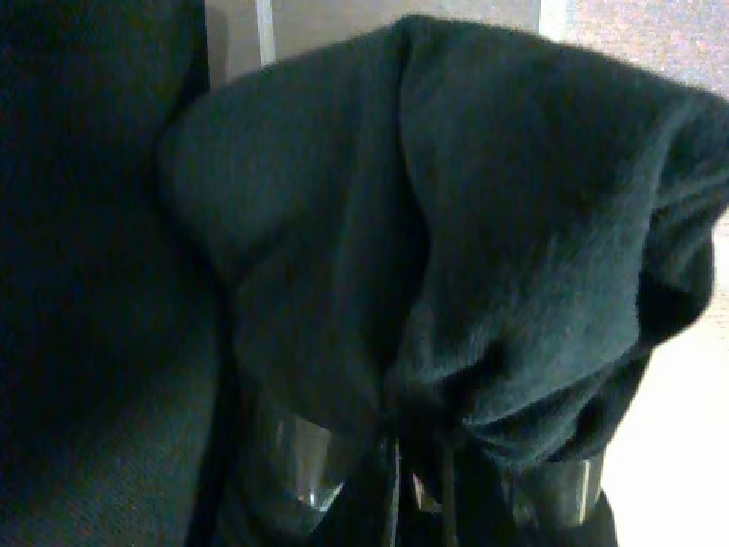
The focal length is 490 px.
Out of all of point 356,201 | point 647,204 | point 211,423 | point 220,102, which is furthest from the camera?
point 211,423

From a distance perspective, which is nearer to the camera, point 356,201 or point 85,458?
point 356,201

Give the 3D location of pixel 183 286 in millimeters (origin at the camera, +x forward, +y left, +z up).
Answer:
(135, 48, -3)

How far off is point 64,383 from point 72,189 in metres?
0.049

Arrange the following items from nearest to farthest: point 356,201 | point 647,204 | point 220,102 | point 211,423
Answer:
point 647,204, point 356,201, point 220,102, point 211,423

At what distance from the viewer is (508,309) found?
0.079 meters

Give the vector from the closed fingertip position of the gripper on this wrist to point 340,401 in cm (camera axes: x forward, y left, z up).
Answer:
(1.0, 1.2, 0.7)

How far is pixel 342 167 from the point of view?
102 mm

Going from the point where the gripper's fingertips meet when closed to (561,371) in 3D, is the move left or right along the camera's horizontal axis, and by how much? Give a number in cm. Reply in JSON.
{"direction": "right", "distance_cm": 2.8}

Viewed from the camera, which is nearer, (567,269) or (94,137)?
(567,269)

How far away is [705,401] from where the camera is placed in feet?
0.594

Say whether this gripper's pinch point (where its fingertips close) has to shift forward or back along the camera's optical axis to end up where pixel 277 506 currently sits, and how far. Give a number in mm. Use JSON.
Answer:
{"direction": "forward", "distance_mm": 35}

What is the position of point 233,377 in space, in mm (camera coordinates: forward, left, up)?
(143, 37, -30)

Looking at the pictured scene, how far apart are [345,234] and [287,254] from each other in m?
0.018

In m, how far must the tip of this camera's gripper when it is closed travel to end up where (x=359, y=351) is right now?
0.021

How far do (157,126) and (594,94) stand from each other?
10.6cm

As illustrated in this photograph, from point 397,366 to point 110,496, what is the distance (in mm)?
97

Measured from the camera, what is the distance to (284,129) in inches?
4.30

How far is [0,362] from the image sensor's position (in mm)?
125

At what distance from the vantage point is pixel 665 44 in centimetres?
13.7

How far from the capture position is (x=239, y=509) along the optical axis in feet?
0.467

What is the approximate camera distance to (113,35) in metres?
0.123

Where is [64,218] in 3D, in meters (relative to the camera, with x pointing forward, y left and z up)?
(0.127, 0.074, 0.014)

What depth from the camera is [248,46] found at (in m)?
0.127

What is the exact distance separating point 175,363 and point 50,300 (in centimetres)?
3.4

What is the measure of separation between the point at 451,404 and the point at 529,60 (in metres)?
0.062

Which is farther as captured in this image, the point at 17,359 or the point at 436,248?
the point at 17,359
